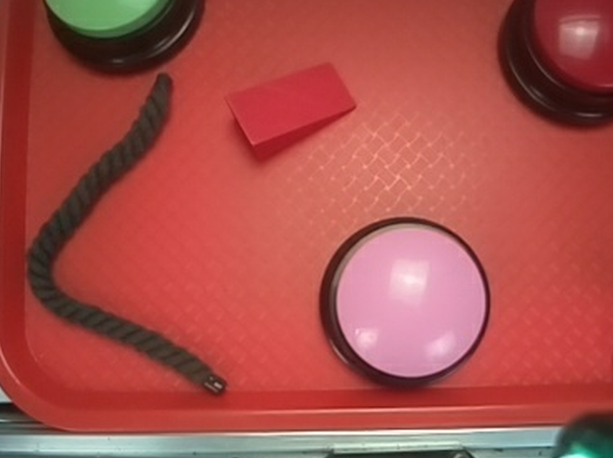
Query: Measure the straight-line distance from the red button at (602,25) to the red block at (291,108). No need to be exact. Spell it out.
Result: sixteen centimetres
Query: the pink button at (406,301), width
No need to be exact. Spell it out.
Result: eight centimetres
